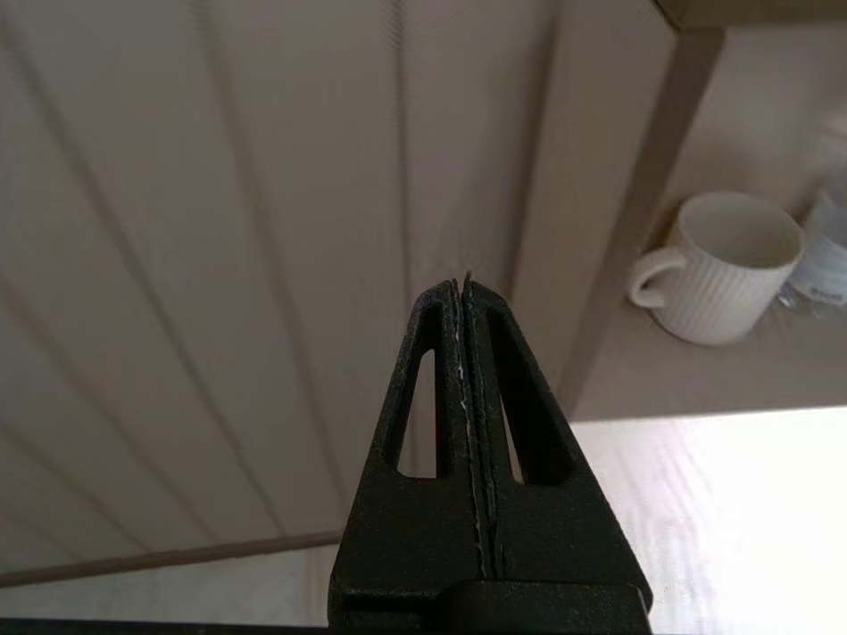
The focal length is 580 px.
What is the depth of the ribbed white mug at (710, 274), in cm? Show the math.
Actual span: about 13.0 cm
Edge pixels: (667, 328), (768, 203)
Span in the image = sqrt((768 - 667)^2 + (328 - 203)^2) = 161 px
Depth = focal length * actual span / span in the image = 580 * 13.0 / 161 = 46.8 cm
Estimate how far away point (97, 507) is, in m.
0.934
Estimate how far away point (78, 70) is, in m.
0.402
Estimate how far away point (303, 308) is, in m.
0.611
